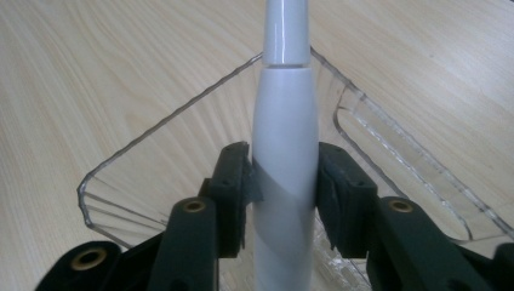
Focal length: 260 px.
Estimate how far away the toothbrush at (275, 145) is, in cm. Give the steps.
True size ≈ 2.2 cm
Edge pixels: (252, 145), (318, 145)
Size in the image = 318 - 252 = 66 px
Depth = focal length * true size / size in the image = 260 * 2.2 / 66 = 8.7 cm
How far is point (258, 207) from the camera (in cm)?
9.1
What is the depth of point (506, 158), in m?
0.183
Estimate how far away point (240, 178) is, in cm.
7.7
